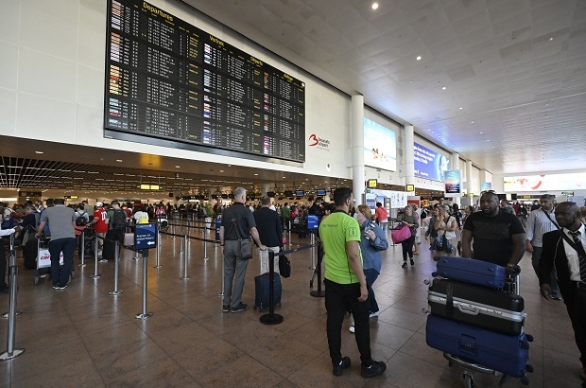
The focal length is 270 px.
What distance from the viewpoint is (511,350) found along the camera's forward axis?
201 cm

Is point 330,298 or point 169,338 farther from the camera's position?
point 169,338

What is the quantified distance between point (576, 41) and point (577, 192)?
33769 mm

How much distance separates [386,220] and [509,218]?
251 inches

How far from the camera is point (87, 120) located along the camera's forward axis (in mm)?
6203

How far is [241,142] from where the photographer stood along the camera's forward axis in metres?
9.25

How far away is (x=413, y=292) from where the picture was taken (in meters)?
4.87

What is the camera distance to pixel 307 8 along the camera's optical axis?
8.40 meters

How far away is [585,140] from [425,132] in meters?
14.4

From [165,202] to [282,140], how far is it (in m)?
49.0

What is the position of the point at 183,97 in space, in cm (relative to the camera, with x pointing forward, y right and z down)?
(768, -308, -273)

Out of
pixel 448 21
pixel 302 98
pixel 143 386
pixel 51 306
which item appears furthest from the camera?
pixel 302 98

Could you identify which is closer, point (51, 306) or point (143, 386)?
point (143, 386)

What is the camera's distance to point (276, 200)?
38.8 meters

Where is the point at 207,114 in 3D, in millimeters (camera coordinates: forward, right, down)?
(8234, -2588, -2388)

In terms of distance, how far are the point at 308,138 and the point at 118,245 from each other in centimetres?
891

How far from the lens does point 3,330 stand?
3.43 m

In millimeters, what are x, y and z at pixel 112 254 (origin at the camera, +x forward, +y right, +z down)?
(7840, -5215, 1729)

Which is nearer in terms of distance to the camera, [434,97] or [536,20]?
[536,20]

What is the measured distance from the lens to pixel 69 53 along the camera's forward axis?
5.94m

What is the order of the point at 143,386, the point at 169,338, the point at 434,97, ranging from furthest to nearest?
the point at 434,97
the point at 169,338
the point at 143,386

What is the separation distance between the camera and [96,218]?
7.52 meters

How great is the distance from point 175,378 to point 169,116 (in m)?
6.64
